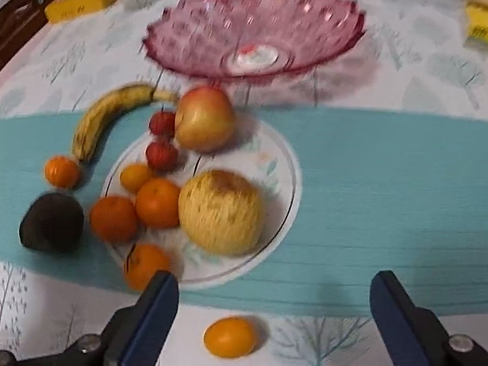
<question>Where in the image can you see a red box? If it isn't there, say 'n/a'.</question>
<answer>n/a</answer>
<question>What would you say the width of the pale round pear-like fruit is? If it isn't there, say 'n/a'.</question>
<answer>0.067 m</answer>
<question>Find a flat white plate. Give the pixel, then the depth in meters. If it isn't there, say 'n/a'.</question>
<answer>(x=279, y=187), 0.310 m</answer>
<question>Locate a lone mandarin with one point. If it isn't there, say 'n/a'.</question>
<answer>(x=230, y=337)</answer>
